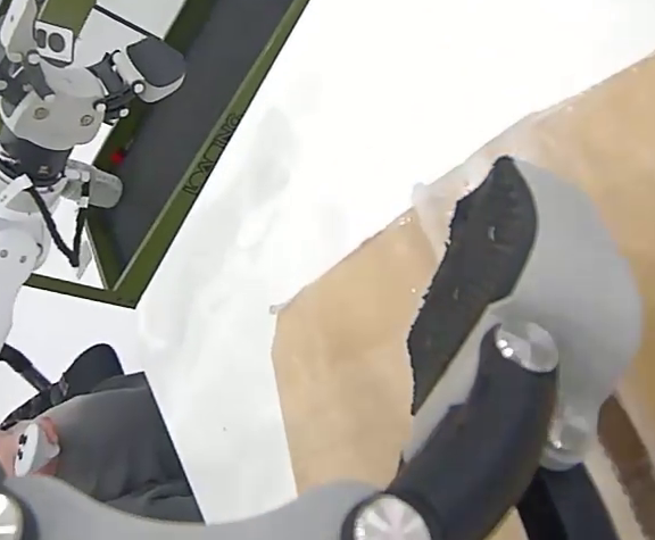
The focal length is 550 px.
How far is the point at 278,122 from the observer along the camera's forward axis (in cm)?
50.3

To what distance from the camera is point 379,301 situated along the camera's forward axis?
0.672 feet

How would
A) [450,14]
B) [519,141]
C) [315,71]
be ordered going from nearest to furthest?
[519,141], [450,14], [315,71]

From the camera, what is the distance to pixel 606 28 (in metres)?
0.321

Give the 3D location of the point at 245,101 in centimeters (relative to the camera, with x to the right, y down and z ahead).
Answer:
(-12.7, -25.3, 78.9)

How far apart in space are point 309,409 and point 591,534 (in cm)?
14.3

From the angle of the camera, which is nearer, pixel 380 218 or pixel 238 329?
pixel 380 218

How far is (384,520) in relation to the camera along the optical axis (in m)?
0.065

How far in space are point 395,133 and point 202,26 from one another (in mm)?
734

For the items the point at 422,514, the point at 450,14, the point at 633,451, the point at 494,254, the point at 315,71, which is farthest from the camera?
the point at 315,71

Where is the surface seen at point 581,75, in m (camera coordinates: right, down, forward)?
(0.147, -0.112, 0.328)

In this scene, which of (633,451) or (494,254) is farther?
(633,451)

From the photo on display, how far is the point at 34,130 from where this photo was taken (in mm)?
350

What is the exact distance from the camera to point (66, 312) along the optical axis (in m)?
1.946

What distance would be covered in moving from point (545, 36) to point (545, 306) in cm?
31.8

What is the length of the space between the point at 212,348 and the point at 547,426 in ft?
1.526

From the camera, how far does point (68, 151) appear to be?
0.390 m

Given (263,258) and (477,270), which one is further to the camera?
(263,258)

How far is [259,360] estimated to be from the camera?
18.76 inches

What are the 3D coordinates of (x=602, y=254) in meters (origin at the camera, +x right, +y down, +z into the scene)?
(0.040, -0.003, 0.089)

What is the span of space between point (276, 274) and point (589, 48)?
0.283m

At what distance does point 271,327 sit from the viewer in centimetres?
47.3

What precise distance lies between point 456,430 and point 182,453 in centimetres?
49.4
